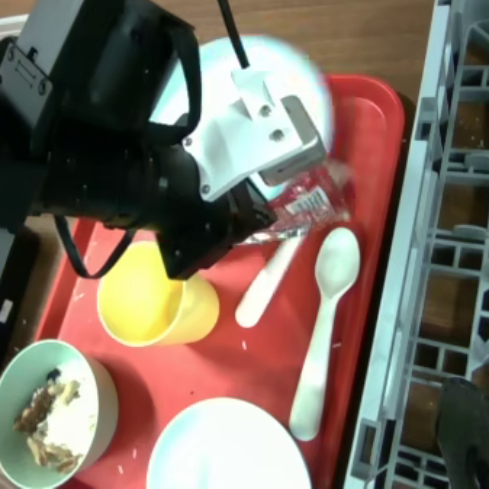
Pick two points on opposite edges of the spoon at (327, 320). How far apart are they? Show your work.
Actual span ≈ 15.8 cm
Edges: (307, 440), (344, 228)
Apparent span = sqrt((344 - 307)^2 + (440 - 228)^2) = 215 px
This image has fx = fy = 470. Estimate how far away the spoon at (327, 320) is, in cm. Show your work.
Distance from the camera = focal length * actual span / apparent span = 470 * 15.8 / 215 = 34.5 cm
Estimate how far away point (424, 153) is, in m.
0.271
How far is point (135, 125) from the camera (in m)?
0.229
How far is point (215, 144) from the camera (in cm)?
27.9
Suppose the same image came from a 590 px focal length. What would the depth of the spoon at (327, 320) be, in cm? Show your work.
Distance from the camera = focal length * actual span / apparent span = 590 * 15.8 / 215 = 43.4 cm
